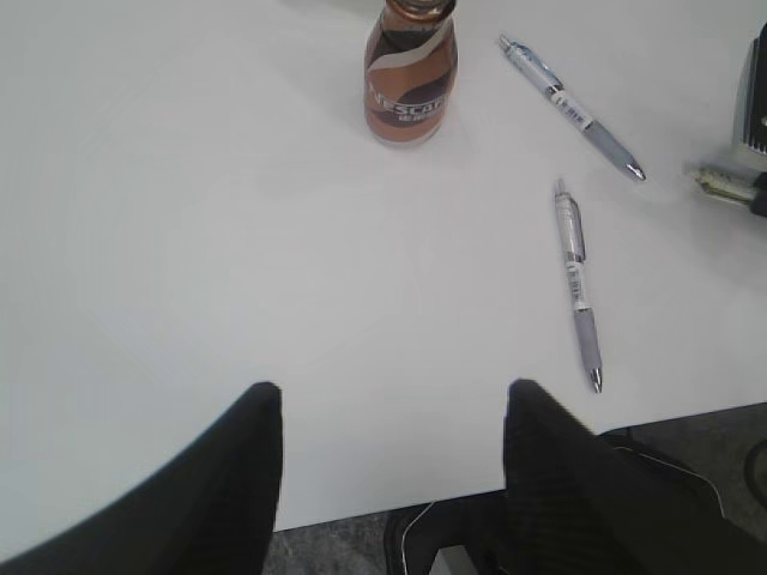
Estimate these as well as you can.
Operator: Is the gripper's aim off the coffee by no more than 2.5 cm? Write 1 for yes and 0 for no.
Robot: 0
Operator: What's the depth to the coffee? In cm, please. No need to be exact.
Robot: Roughly 33 cm.
